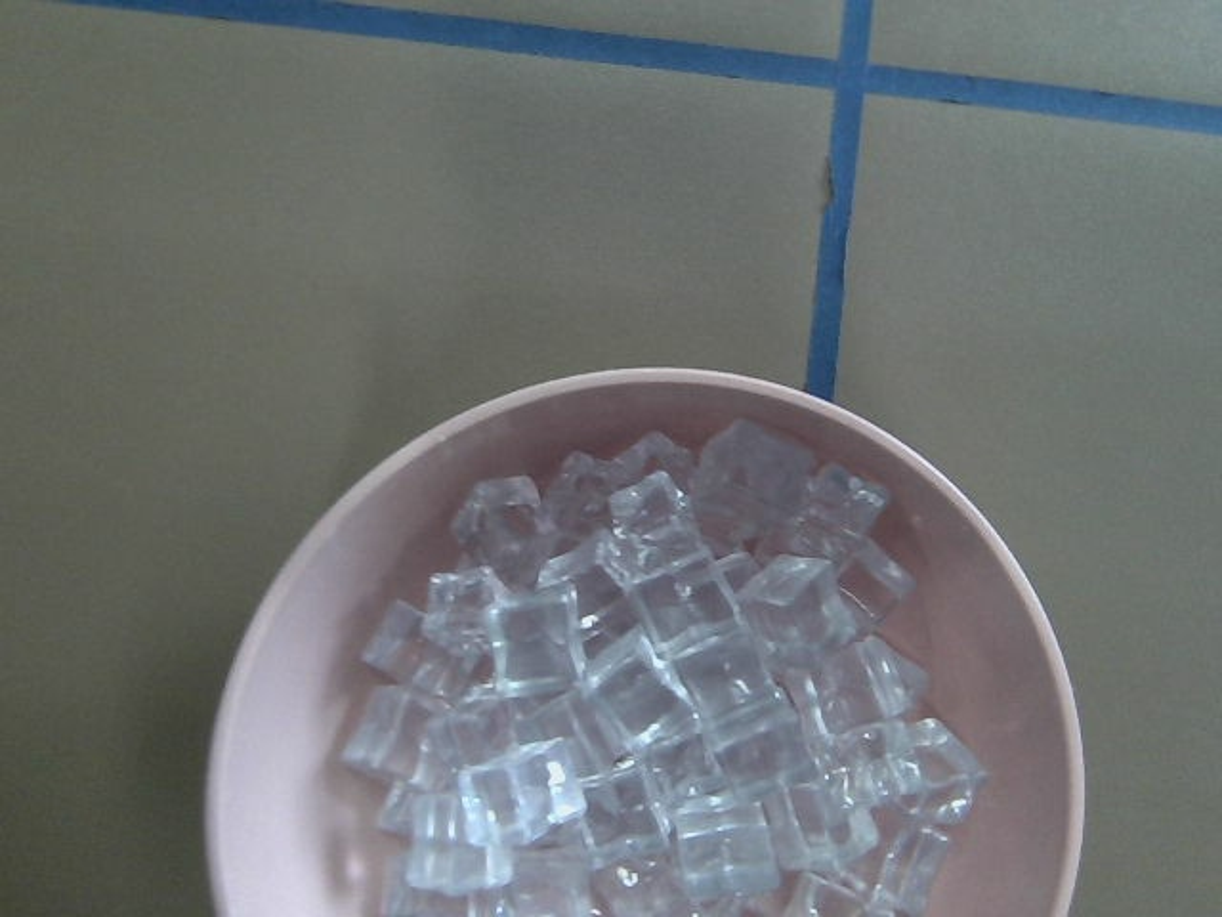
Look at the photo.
Q: Find the depth of the pink bowl located at x=294, y=845.
A: 22.7cm.
Q: In the real world, how wide is the ice located at x=531, y=625?
A: 2.3cm.
